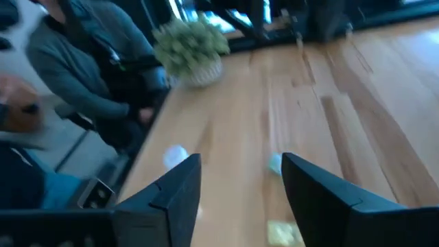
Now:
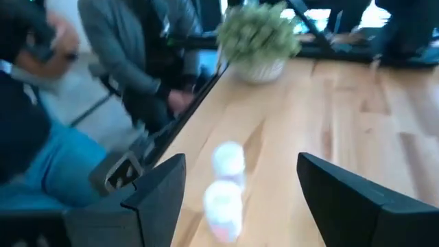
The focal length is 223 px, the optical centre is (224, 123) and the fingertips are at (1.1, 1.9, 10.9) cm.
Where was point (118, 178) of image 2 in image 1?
[90, 201]
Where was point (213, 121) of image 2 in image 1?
[171, 129]
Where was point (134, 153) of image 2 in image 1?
[98, 177]
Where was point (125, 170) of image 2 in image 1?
[97, 193]
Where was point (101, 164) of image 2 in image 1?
[74, 194]
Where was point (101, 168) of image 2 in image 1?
[74, 197]
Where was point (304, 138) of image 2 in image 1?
[247, 124]
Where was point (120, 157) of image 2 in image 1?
[87, 184]
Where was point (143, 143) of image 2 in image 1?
[112, 166]
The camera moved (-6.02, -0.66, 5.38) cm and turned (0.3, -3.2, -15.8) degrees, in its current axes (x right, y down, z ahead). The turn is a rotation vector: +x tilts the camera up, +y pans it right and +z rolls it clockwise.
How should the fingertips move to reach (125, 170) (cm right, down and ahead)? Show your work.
In image 1: (97, 193)
Lens distortion: small
Without the rotation = (97, 193) rotated by (-0.3, 3.2, 15.8) degrees = (99, 158)
Parallax in x = 99 - 125 = -26 px
Pixels from centre = 99 - 224 = -125 px
Depth = (focal length * move right - pixels from centre * move ahead) / parallax = (223 * (-6.02) - (-125) * 5.38) / (-26) = (-1342.46 - (-672.5)) / (-26) = -669.96 / (-26) = 25.8 cm
Right of the camera = (x - centre x) * depth / focal length = (125 - 224) * 25.8 / 223 = -11.5 cm
Down from the camera = (y - centre y) * depth / focal length = (170 - 123) * 25.8 / 223 = 5.4 cm
From the fingertips = (right, down, depth) - fingertips = (-11.5, 5.4, 25.8) - (1.1, 1.9, 10.9) = (-12.6, 3.5, 14.9) cm
Between the fingers? no
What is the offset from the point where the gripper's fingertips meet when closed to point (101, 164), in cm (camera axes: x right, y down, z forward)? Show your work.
In image 1: (74, 194)
Lens distortion: small
Without the rotation = (74, 194) rotated by (-0.3, 3.2, 15.8) degrees = (78, 152)
Parallax in x = 78 - 101 = -23 px
Pixels from centre = 78 - 224 = -146 px
Depth = (focal length * move right - pixels from centre * move ahead) / parallax = (223 * (-6.02) - (-146) * 5.38) / (-23) = (-1342.46 - (-785.48)) / (-23) = -556.98 / (-23) = 24.2 cm
Right of the camera = (x - centre x) * depth / focal length = (101 - 224) * 24.2 / 223 = -13.3 cm
Down from the camera = (y - centre y) * depth / focal length = (164 - 123) * 24.2 / 223 = 4.4 cm
From the fingertips = (right, down, depth) - fingertips = (-13.3, 4.4, 24.2) - (1.1, 1.9, 10.9) = (-14.4, 2.5, 13.3) cm
Between the fingers? no
